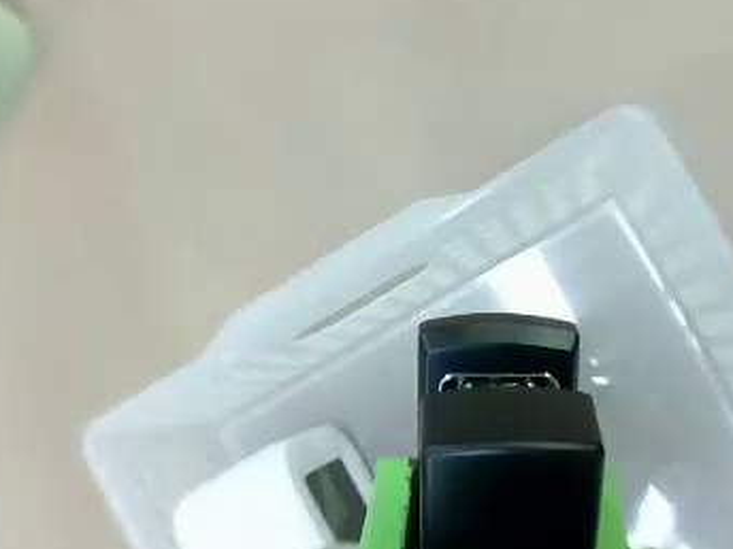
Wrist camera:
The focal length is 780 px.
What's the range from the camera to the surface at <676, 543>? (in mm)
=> It's roughly 255 mm from the lens.
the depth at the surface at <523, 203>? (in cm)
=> 28.6 cm from the camera.
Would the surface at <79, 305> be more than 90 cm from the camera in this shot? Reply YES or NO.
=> NO.
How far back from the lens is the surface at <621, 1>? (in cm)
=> Its depth is about 27.6 cm.
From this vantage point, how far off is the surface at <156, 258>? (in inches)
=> The camera is 13.7 in from the surface at <156, 258>.
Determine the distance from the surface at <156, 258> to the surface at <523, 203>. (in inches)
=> Close to 6.6 in.
